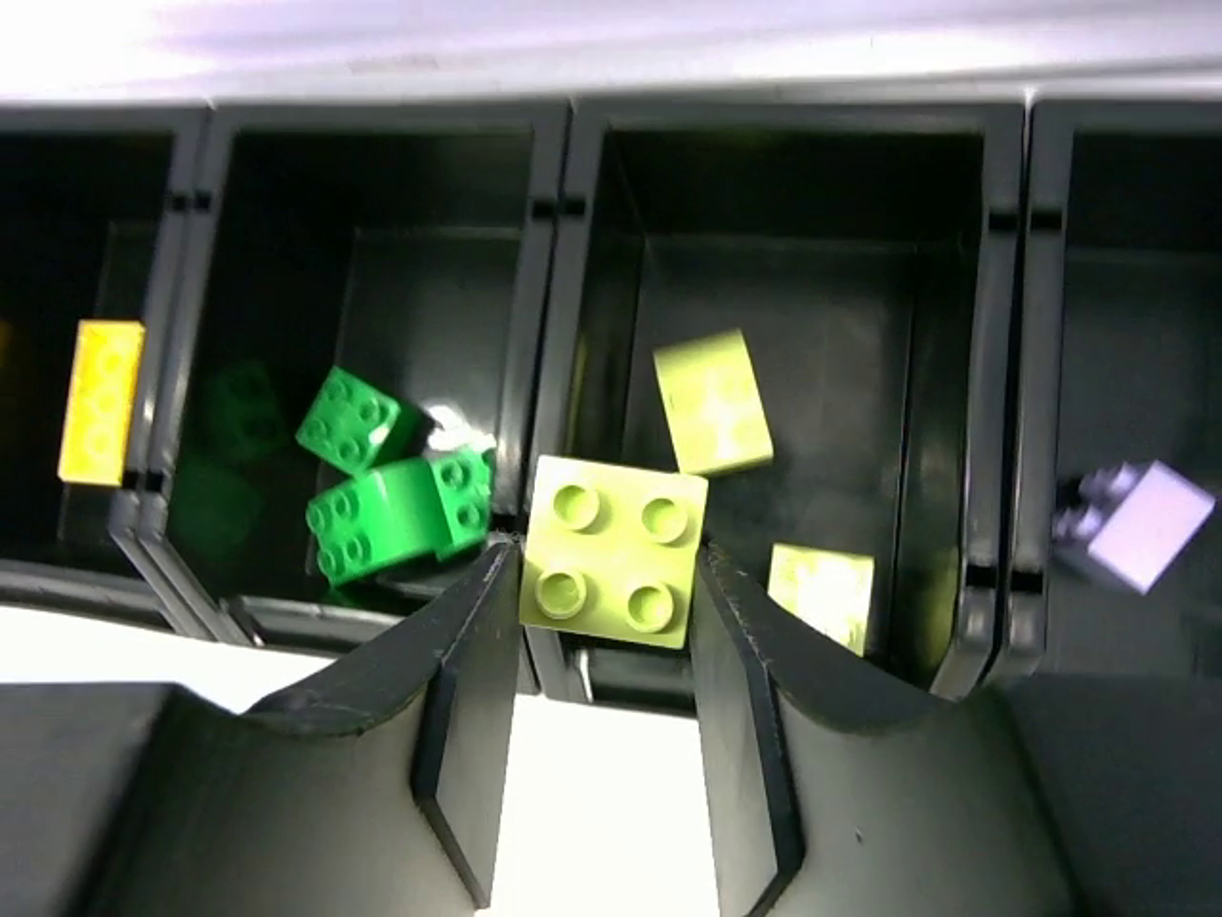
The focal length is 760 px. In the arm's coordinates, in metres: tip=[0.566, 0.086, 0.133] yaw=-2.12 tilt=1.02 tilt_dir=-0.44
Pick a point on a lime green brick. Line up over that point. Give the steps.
Lime green brick: at (611, 551)
Going straight down, the gripper lands at: (604, 560)
Error right in the picture ~ 0.004 m
Error up in the picture ~ 0.001 m
Picture right, in the arm's axes = (cos(yaw), sin(yaw)) = (cos(-2.12), sin(-2.12)) = (-0.522, -0.853)
Picture up, in the arm's axes = (-sin(yaw), cos(yaw)) = (0.853, -0.522)
Move = error right * picture right + error up * picture up = 0.004 * (-0.522, -0.853) + 0.001 * (0.853, -0.522) = (-0.001, -0.004) m
New position = tip + move = (0.566, 0.086) + (-0.001, -0.004) = (0.565, 0.082) m
Distance to move = sqrt((-0.001)**2 + (-0.004)**2) = 0.004 m
Lined up already (within 0.02 m)? 0.004 < 0.02, so yes
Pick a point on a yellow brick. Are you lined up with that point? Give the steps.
Yellow brick: at (102, 400)
Going straight down, the gripper lands at: (604, 560)
Error right in the picture ~ -0.221 m
Error up in the picture ~ 0.065 m
Picture right, in the arm's axes = (cos(yaw), sin(yaw)) = (cos(-2.12), sin(-2.12)) = (-0.522, -0.853)
Picture up, in the arm's axes = (-sin(yaw), cos(yaw)) = (0.853, -0.522)
Move = error right * picture right + error up * picture up = -0.221 * (-0.522, -0.853) + 0.065 * (0.853, -0.522) = (0.171, 0.155) m
New position = tip + move = (0.566, 0.086) + (0.171, 0.155) = (0.737, 0.241) m
Distance to move = sqrt(0.171**2 + 0.155**2) = 0.231 m
Lined up (within 0.02 m)? 0.231 >= 0.02, so no
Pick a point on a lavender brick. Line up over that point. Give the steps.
Lavender brick: at (1137, 526)
Going straight down, the gripper lands at: (604, 560)
Error right in the picture ~ 0.136 m
Error up in the picture ~ 0.009 m
Picture right, in the arm's axes = (cos(yaw), sin(yaw)) = (cos(-2.12), sin(-2.12)) = (-0.522, -0.853)
Picture up, in the arm's axes = (-sin(yaw), cos(yaw)) = (0.853, -0.522)
Move = error right * picture right + error up * picture up = 0.136 * (-0.522, -0.853) + 0.009 * (0.853, -0.522) = (-0.063, -0.121) m
New position = tip + move = (0.566, 0.086) + (-0.063, -0.121) = (0.503, -0.035) m
Distance to move = sqrt((-0.063)**2 + (-0.121)**2) = 0.136 m
Lined up already (within 0.02 m)? 0.136 >= 0.02, so no
